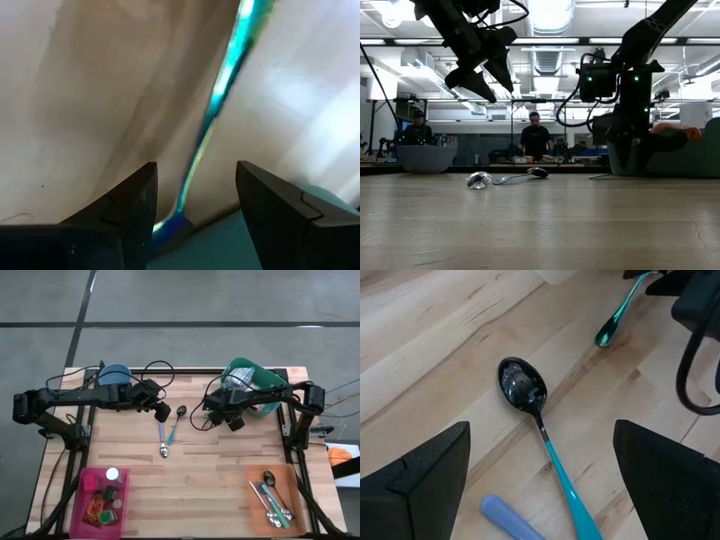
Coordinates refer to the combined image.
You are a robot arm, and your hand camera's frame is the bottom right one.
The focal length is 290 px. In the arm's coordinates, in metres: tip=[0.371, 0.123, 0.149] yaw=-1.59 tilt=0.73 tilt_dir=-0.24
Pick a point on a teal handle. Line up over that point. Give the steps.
Teal handle: at (568, 489)
Going straight down, the gripper lands at: (493, 466)
Gap right in the image ≈ 0.068 m
Gap up in the image ≈ -0.020 m
Image right, in the arm's axes = (cos(yaw), sin(yaw)) = (cos(-1.59), sin(-1.59)) = (-0.019, -1.000)
Image up, in the arm's axes = (-sin(yaw), cos(yaw)) = (1.000, -0.019)
Move = gap right · image right + gap up · image up = 0.068 · (-0.019, -1.000) + (-0.020) · (1.000, -0.019) = (-0.021, -0.068) m
Goal = tip + move = (0.371, 0.123) + (-0.021, -0.068) = (0.350, 0.055) m
Length of the move = √((-0.021)² + (-0.068)²) = 0.071 m
Lined up before moving (within 0.02 m)? 0.071 ≥ 0.02, so no
